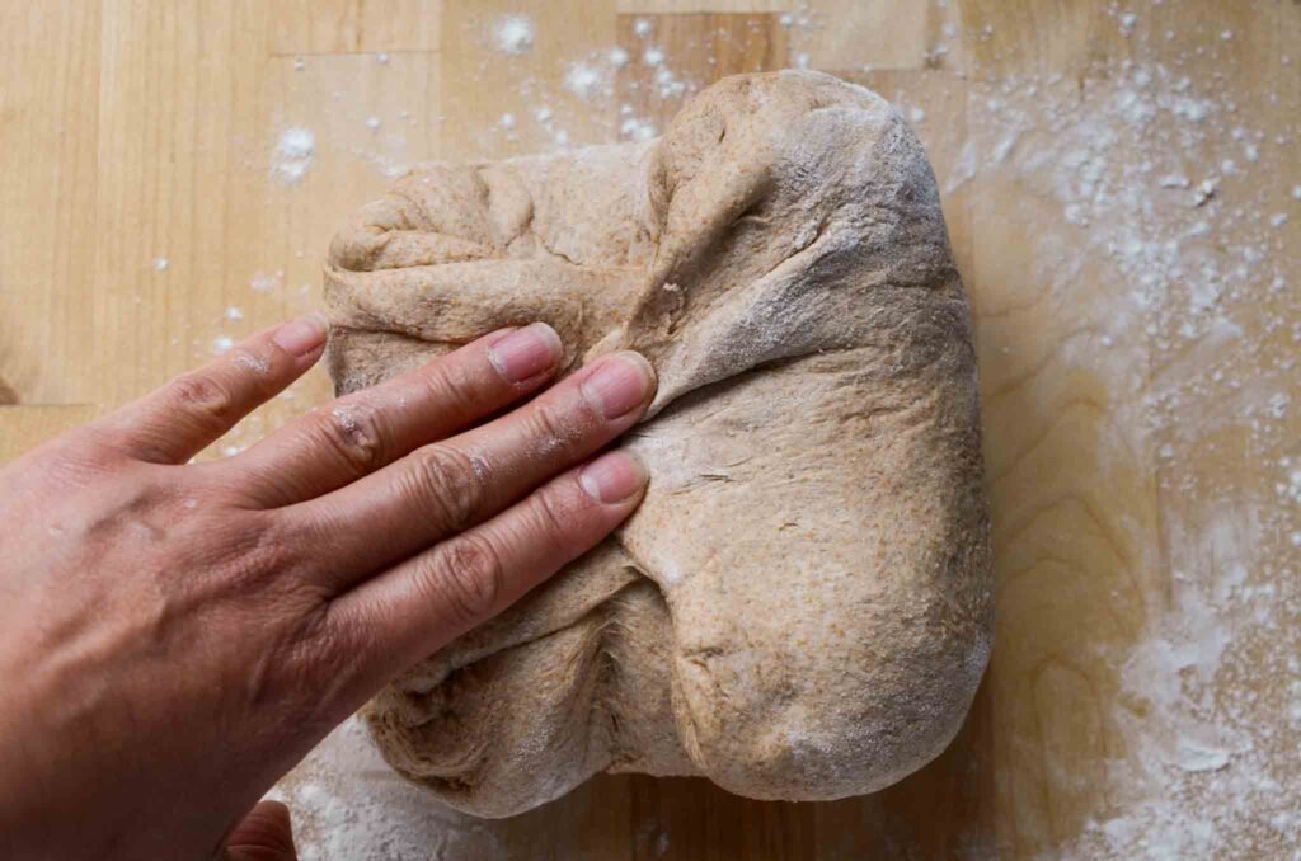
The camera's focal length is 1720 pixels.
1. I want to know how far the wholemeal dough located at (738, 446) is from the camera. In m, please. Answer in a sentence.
Looking through the camera, the wholemeal dough located at (738, 446) is about 0.386 m away.
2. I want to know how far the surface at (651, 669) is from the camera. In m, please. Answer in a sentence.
Looking through the camera, the surface at (651, 669) is about 0.392 m away.
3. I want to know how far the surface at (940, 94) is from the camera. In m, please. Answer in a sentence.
Looking through the camera, the surface at (940, 94) is about 0.479 m away.
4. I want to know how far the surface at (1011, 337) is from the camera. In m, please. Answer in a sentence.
Looking through the camera, the surface at (1011, 337) is about 0.472 m away.
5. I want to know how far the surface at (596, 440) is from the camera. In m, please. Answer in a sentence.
Looking through the camera, the surface at (596, 440) is about 0.389 m away.
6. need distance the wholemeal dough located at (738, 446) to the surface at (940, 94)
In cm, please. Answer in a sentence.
distance from the wholemeal dough located at (738, 446) to the surface at (940, 94) is roughly 14.8 cm
